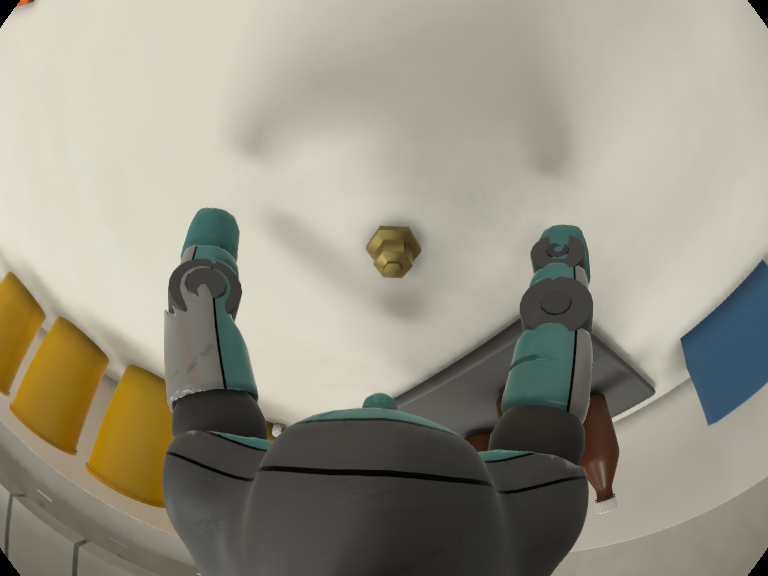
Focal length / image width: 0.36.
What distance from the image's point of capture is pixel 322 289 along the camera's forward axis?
0.179 metres

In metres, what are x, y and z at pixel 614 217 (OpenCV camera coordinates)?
(0.138, -0.042, 0.124)

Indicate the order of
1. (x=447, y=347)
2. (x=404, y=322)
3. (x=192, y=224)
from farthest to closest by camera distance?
(x=447, y=347), (x=404, y=322), (x=192, y=224)

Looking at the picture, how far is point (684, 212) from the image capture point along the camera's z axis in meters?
0.108

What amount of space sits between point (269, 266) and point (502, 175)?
0.470 feet

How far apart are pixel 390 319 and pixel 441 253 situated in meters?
0.066

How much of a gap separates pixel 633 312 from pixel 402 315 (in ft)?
0.707

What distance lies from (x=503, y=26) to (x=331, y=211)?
4.72 inches

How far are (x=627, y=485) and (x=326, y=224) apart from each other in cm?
81.5

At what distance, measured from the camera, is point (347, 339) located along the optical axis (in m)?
0.218

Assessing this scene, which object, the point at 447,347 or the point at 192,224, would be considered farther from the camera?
the point at 447,347

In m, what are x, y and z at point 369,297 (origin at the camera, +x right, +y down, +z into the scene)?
(-0.009, 0.006, 0.182)

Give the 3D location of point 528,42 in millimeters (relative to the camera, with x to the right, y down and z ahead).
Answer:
(59, -100, 71)

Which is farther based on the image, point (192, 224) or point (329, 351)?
point (329, 351)

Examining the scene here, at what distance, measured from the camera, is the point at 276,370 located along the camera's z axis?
26.9 centimetres

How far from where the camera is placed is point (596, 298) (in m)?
0.173

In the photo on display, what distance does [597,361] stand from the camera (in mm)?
227

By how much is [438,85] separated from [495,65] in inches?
1.03

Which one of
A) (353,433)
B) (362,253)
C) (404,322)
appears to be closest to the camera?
(353,433)

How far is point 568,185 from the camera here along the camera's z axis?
116 mm

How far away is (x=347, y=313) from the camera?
0.195 m

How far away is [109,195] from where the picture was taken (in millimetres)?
122

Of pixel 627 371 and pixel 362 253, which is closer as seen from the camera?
pixel 362 253
